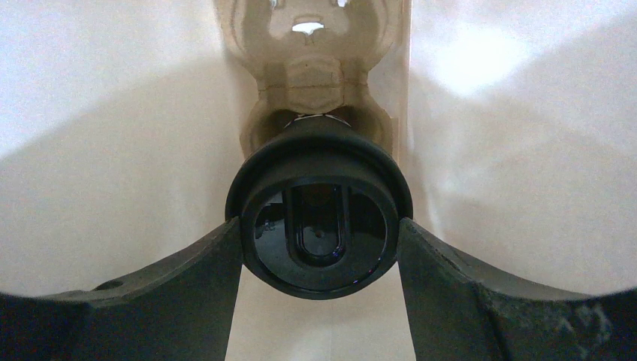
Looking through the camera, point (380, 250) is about 144 mm away.
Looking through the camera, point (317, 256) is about 148 mm away.
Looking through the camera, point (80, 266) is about 247 mm away.
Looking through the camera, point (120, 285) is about 75 mm away.
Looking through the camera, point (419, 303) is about 113 mm away.
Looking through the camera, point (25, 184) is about 217 mm away.
